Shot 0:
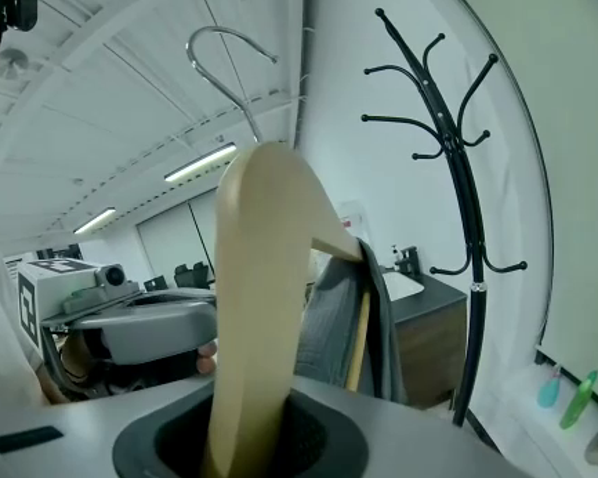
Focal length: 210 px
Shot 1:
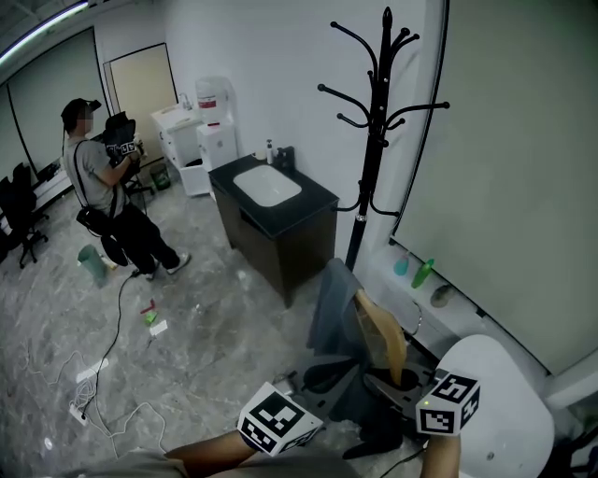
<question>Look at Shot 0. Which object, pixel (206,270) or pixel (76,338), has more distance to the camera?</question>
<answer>pixel (206,270)</answer>
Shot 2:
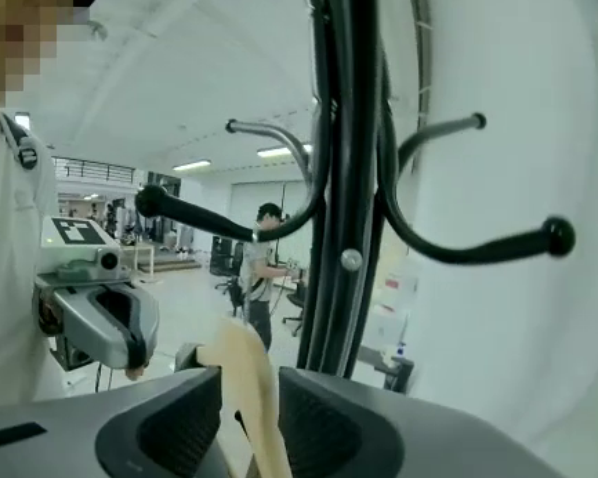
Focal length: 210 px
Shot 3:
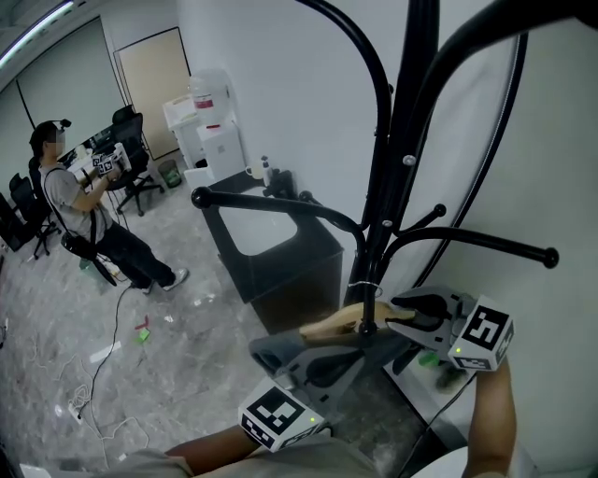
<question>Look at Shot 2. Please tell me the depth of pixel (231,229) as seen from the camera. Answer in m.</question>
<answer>0.12 m</answer>
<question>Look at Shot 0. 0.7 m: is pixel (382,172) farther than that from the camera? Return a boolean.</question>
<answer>true</answer>
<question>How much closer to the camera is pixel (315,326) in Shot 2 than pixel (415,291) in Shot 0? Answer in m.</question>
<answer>0.98 m</answer>
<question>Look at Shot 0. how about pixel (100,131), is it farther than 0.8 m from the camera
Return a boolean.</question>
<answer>true</answer>
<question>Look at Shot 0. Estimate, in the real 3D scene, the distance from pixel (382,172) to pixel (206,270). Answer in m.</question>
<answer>4.06 m</answer>
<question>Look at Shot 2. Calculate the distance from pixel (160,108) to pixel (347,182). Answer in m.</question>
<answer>3.36 m</answer>
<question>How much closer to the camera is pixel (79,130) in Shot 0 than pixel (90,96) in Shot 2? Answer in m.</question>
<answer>0.23 m</answer>
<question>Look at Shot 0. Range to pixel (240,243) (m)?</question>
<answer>0.07 m</answer>
